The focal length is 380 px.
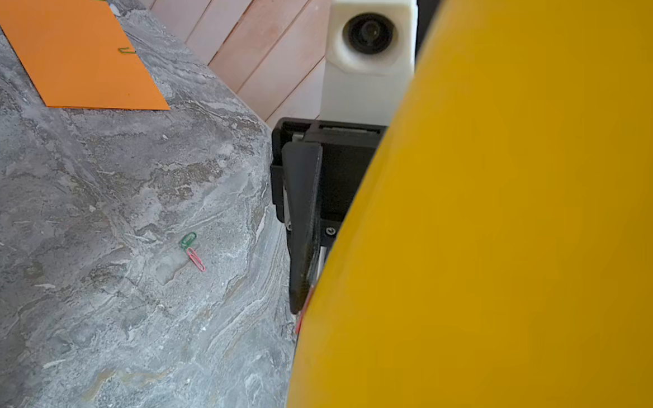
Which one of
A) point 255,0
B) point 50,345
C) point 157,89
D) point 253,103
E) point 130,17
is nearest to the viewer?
point 50,345

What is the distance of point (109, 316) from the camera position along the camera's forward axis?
28.4cm

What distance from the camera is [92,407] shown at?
0.244 metres

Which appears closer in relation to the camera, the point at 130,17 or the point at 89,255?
the point at 89,255

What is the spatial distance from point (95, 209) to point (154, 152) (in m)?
0.107

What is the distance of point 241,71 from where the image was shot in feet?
2.224

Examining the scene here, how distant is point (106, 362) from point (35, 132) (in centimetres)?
20.2

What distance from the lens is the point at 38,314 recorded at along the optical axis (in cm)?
25.2

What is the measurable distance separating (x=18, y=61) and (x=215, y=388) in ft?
1.118

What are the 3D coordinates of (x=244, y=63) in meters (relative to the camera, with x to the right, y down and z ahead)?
(-0.147, -0.229, 0.670)

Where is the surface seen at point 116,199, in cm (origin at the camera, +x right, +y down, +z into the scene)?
(-20.0, -0.3, 34.6)

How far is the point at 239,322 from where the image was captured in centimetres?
36.9

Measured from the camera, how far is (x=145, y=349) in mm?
288

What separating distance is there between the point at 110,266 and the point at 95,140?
13.1cm

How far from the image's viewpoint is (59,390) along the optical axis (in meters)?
0.236

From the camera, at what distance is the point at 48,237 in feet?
0.928

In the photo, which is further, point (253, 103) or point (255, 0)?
point (253, 103)

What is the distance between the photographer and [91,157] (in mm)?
351

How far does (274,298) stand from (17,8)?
390 millimetres

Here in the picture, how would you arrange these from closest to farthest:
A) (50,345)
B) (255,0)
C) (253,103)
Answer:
(50,345), (255,0), (253,103)

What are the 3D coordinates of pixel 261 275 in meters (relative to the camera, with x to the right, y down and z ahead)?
(-0.077, 0.079, 0.428)

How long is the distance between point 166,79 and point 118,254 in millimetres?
268
